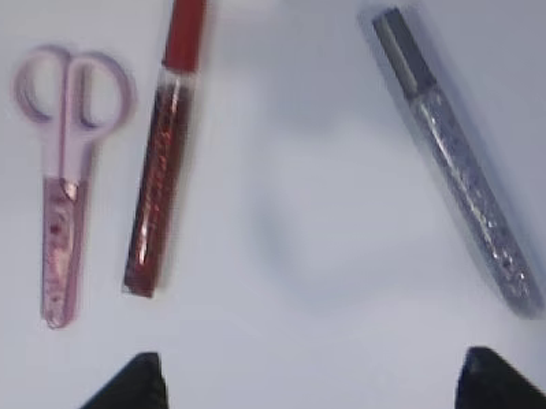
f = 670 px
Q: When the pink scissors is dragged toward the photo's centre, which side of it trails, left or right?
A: Left.
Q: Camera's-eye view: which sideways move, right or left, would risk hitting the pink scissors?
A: Left.
